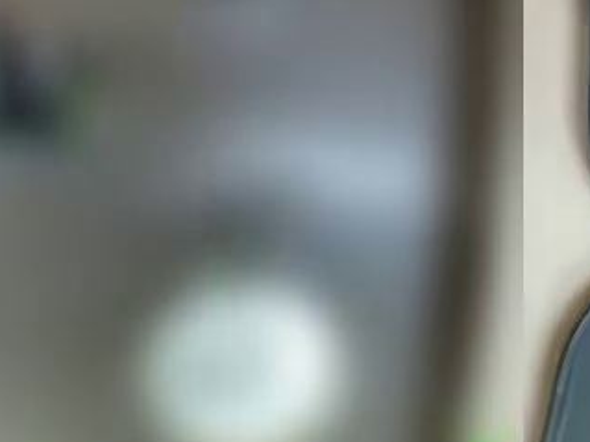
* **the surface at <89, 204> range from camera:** 275 millimeters
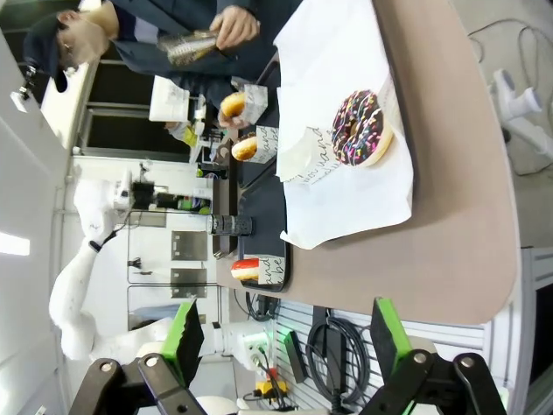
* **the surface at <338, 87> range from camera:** 403 millimeters
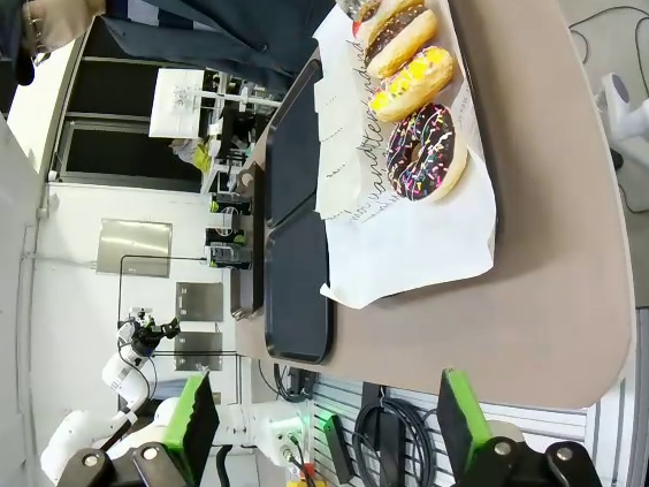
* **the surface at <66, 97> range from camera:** 3608 millimeters
